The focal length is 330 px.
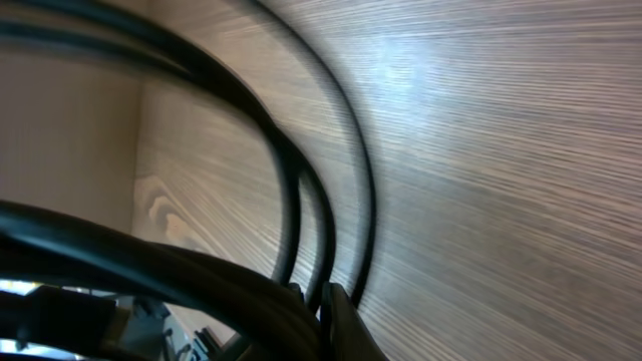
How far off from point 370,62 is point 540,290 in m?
0.219

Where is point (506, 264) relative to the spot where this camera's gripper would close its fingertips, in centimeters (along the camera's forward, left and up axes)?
(12.6, -12.9, -2.3)

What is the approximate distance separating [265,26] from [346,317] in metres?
0.402

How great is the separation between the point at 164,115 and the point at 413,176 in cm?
53.0

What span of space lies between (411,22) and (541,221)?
179 millimetres

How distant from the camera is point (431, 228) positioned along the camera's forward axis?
257 mm

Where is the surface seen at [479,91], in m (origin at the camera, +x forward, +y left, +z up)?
(0.230, -0.115, 0.063)

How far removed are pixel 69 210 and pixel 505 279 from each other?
0.811 metres

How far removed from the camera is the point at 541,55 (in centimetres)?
20.4

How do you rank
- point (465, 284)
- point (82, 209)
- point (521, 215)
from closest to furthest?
point (521, 215) → point (465, 284) → point (82, 209)

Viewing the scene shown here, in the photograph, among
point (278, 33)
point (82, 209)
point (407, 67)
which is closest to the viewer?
point (407, 67)

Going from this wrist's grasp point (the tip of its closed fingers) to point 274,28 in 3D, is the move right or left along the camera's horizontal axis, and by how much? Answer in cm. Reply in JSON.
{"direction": "left", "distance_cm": 5.2}

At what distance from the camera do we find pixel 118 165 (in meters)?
0.731

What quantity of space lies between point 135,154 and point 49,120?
168 mm

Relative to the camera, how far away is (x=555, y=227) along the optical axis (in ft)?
0.659

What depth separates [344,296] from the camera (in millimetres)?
82

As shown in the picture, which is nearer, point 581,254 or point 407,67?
point 581,254

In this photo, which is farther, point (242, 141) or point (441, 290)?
point (242, 141)

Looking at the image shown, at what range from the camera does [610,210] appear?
0.600ft

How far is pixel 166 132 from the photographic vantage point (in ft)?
2.023

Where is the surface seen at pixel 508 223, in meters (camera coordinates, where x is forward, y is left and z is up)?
(0.219, -0.129, -0.029)

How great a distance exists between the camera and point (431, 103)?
0.255 m

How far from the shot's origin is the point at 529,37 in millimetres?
208

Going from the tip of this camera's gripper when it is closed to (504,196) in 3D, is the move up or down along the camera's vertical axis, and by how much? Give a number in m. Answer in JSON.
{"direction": "up", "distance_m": 0.024}

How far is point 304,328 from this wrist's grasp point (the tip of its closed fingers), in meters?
0.024

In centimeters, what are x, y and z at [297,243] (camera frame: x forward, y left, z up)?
(36.7, 2.3, -7.1)

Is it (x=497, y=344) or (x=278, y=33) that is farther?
(x=278, y=33)
